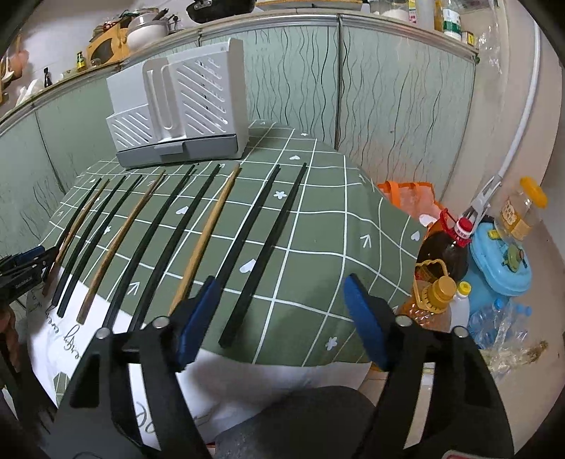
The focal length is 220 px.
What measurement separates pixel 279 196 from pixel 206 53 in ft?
0.896

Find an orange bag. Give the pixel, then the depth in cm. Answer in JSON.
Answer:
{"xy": [409, 197], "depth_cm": 55.4}

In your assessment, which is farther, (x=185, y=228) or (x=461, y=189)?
(x=461, y=189)

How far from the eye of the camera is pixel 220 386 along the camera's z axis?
10.6 cm

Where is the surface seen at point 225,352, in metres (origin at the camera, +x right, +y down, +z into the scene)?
(-0.035, 0.081, 0.120)

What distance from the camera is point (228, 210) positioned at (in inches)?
8.68

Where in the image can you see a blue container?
(502, 268)

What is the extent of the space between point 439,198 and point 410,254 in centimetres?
61.4

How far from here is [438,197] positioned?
0.647m

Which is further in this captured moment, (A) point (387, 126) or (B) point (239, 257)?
(A) point (387, 126)

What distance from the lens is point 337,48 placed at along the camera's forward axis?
437 mm

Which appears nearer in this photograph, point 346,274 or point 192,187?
point 346,274

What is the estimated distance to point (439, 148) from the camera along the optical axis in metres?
0.532

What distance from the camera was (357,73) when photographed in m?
0.469

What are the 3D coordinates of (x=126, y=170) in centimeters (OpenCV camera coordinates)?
(-28.5, -10.3, 32.0)

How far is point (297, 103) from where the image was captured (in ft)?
1.945

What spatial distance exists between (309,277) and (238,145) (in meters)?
0.221

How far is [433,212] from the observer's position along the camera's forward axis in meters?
0.522

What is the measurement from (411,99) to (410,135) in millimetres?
118
